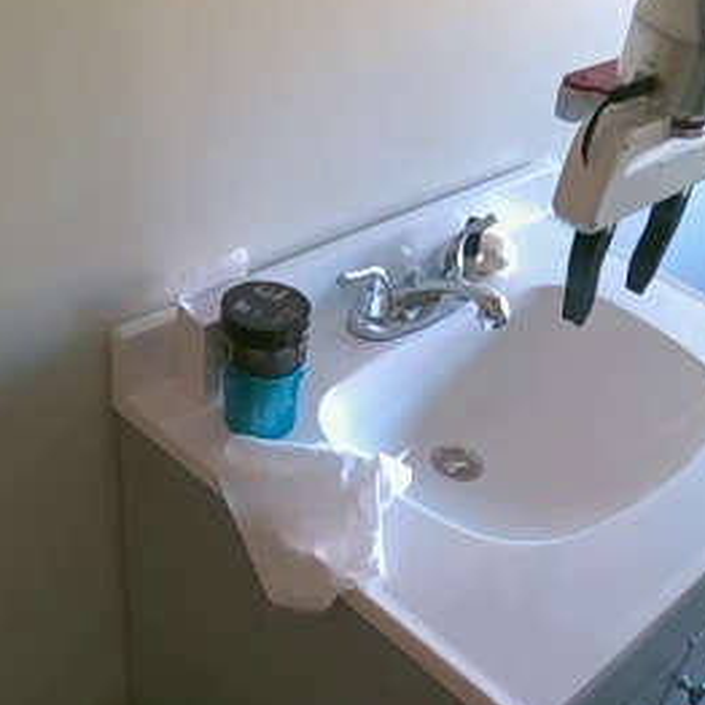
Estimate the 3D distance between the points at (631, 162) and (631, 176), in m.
0.010
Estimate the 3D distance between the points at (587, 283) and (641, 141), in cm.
11.9
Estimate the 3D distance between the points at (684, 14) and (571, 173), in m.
0.118
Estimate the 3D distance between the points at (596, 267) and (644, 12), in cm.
17.5
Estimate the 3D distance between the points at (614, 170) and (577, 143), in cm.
3.1
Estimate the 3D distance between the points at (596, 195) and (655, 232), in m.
0.157
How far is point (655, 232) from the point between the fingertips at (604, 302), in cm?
6.7
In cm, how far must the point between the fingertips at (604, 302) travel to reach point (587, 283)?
6.8
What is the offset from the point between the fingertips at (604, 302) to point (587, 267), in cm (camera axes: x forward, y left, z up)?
-7.2, 2.7, 1.4
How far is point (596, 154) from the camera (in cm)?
69.9
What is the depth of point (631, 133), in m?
0.694
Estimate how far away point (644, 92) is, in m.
0.703
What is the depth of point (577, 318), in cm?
82.4
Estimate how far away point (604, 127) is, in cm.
69.2
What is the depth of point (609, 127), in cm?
69.4
